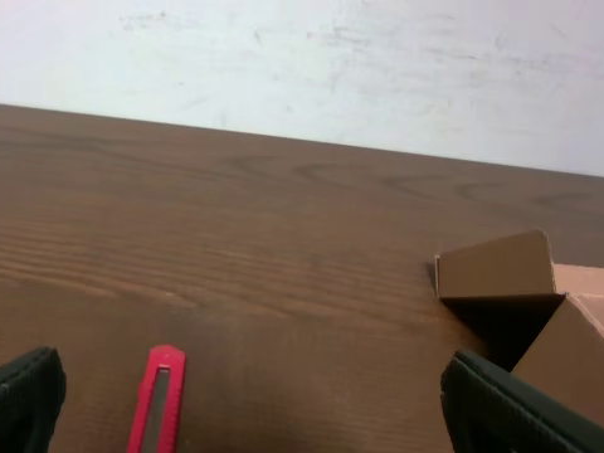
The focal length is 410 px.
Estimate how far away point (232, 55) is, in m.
0.526
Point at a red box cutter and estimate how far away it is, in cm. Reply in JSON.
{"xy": [159, 420], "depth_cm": 23.6}
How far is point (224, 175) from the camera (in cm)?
48.7
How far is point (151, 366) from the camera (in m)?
0.258
